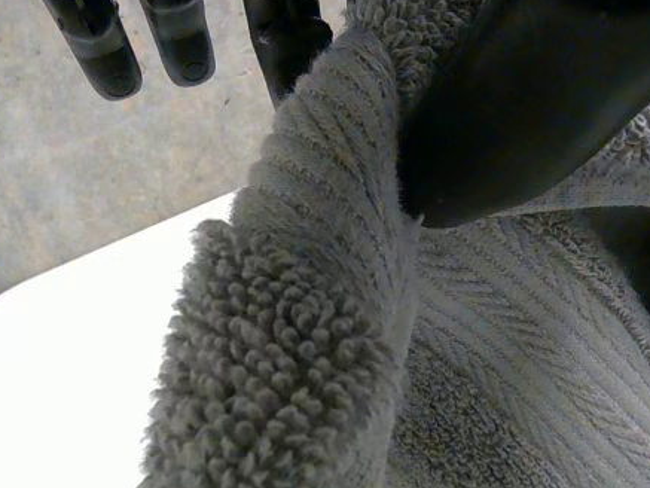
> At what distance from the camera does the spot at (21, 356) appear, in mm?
roughly 506 mm
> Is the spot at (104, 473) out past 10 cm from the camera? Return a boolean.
true
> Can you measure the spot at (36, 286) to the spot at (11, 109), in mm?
roughly 195 mm
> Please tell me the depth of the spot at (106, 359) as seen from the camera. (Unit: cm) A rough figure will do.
roughly 44 cm
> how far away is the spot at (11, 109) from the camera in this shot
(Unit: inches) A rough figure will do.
roughly 26 in
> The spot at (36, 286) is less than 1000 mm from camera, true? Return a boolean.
true
